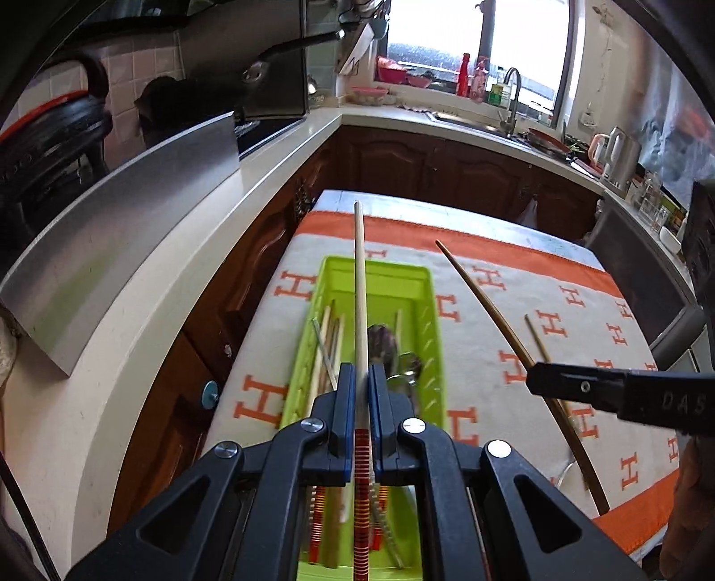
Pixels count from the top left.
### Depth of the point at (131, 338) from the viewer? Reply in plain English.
It's 142 millimetres away.

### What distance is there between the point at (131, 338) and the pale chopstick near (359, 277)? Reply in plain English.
Around 166 millimetres.

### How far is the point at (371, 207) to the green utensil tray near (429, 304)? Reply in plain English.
Roughly 279 millimetres in a straight line.

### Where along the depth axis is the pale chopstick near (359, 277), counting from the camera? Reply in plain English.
I'd estimate 170 millimetres.

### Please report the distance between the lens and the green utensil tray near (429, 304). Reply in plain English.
The depth is 269 millimetres.

